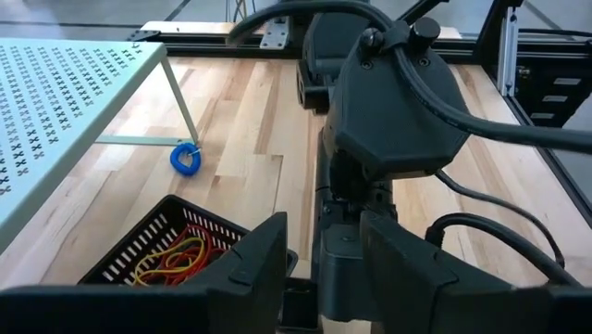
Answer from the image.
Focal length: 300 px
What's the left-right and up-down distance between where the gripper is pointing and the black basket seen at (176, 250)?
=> 5.5 in to the left / 5.2 in down
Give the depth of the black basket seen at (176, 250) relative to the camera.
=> 12.3 in
